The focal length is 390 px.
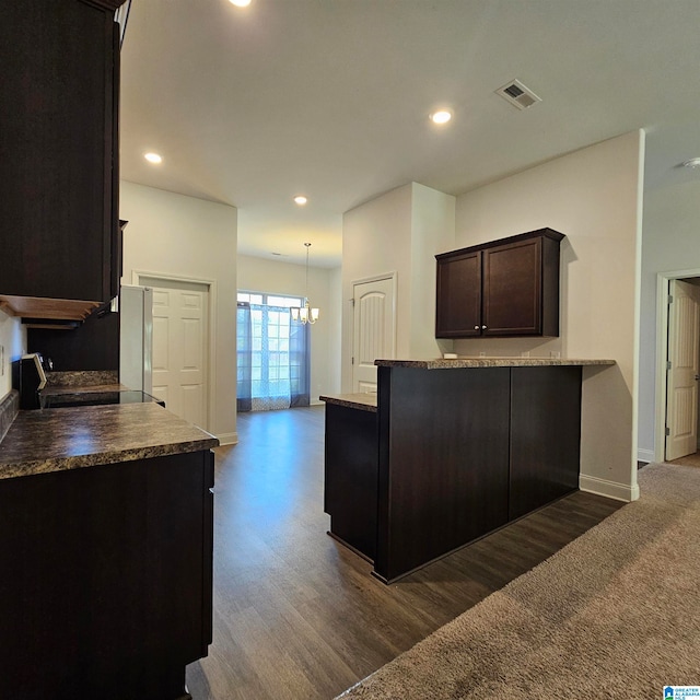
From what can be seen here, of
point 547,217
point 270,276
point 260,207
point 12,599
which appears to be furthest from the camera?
point 270,276

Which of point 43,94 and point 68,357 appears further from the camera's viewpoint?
point 68,357

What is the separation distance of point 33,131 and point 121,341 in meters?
2.71

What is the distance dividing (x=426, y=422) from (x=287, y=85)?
2.47 meters

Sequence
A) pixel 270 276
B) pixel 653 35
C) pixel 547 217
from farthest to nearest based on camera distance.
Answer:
pixel 270 276
pixel 547 217
pixel 653 35

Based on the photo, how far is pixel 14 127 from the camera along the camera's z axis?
105cm

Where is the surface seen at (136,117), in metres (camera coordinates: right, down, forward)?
(-1.69, -1.84, 3.11)

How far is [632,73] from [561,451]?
276 centimetres

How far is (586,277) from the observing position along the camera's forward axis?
350 centimetres

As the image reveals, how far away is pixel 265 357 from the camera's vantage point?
801 centimetres

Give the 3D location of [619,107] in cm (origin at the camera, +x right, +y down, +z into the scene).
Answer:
(201, -180, 292)

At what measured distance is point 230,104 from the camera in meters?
2.95

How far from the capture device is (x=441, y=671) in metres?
1.45

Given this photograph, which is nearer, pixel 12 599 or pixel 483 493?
pixel 12 599

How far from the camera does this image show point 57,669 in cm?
108

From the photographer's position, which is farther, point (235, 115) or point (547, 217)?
point (547, 217)

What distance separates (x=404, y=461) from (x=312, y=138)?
2844mm

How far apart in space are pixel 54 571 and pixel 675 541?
3.26 metres

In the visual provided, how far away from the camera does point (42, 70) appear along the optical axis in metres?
1.09

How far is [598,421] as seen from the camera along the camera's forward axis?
135 inches

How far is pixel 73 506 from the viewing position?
1105 mm

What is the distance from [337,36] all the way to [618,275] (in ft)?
9.19

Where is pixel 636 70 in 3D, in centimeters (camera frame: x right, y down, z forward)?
(185, -181, 254)
